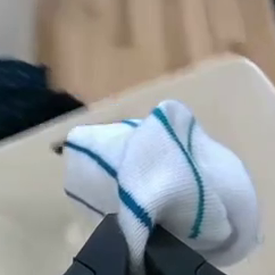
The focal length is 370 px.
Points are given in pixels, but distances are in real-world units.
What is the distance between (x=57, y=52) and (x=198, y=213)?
1.932 ft

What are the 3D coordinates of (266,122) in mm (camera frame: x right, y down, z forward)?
(115, -13, 353)

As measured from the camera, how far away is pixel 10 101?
37.6 centimetres

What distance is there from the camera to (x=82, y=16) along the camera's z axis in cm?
68.5

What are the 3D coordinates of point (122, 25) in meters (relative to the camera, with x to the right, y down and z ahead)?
(-0.030, -0.196, 0.668)

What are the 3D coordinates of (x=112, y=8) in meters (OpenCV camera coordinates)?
(-0.049, -0.233, 0.690)

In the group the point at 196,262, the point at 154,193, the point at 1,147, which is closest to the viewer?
the point at 196,262

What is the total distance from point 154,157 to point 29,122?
0.326 m

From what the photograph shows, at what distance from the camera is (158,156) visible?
104mm

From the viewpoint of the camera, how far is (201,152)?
112 mm

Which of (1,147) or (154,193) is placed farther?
(1,147)

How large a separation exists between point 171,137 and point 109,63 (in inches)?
21.17

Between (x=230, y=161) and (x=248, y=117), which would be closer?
(x=230, y=161)

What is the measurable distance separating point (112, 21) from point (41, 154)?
41.5 cm

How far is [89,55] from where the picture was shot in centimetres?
63.9

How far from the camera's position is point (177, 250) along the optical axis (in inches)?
3.14

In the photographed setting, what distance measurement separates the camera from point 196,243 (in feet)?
0.354

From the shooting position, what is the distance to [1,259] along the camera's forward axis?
1.145 ft

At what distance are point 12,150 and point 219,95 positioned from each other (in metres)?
0.191

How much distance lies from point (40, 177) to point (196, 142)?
271mm

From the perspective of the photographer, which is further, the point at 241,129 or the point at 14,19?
the point at 14,19

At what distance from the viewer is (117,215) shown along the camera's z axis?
105 millimetres

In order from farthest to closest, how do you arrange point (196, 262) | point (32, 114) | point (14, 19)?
point (14, 19) → point (32, 114) → point (196, 262)
